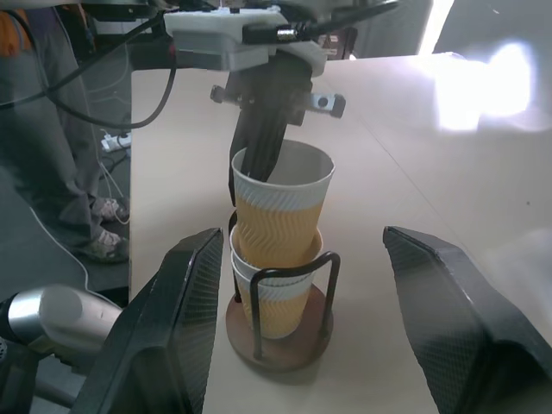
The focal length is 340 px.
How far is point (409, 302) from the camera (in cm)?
8.6
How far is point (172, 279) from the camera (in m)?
0.07
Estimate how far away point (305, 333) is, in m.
0.32
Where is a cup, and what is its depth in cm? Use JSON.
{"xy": [279, 209], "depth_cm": 21.3}
